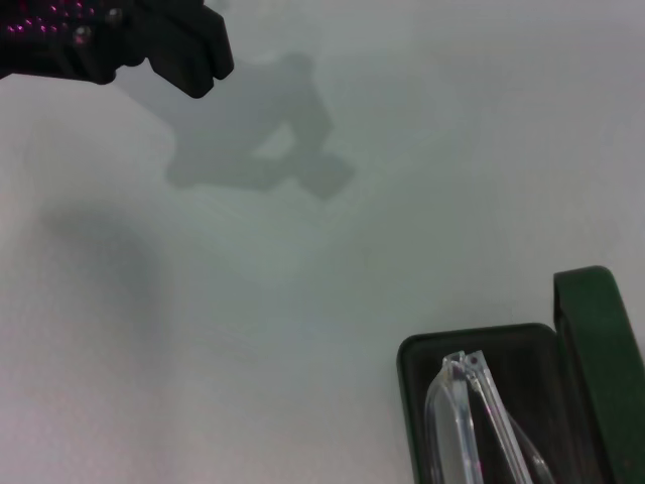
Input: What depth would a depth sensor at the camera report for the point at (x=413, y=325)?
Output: roughly 26.8 cm
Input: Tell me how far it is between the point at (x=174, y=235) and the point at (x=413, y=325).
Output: roughly 11.9 cm
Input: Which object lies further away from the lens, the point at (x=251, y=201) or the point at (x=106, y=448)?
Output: the point at (x=251, y=201)
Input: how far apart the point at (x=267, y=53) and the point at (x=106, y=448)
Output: roughly 21.2 cm
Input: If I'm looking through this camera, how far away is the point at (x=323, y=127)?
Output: roughly 31.3 cm
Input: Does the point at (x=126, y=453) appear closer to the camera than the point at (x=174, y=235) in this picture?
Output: yes
